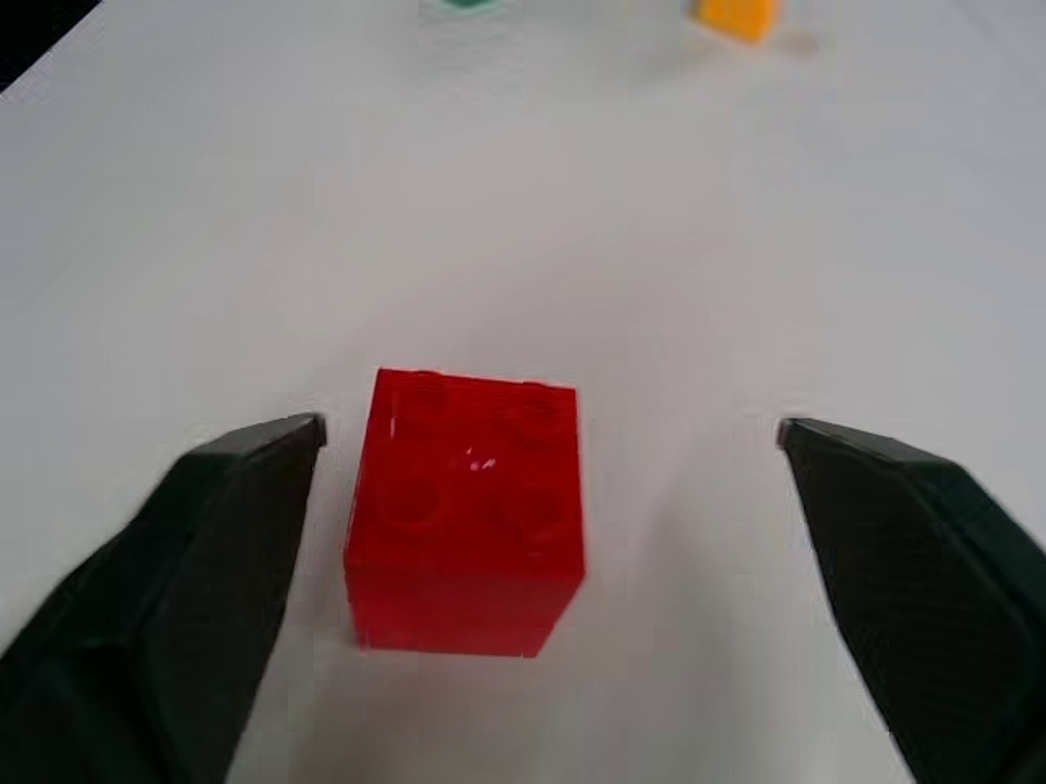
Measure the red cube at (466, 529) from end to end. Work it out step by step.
Physical size ≈ 4.8 cm
Edge pixels: (459, 653), (475, 379)
Size in pixels = √((475 − 459)² + (653 − 379)²) = 274 px
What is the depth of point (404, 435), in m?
0.098
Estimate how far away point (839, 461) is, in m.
0.085
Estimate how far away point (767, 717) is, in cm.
10.8
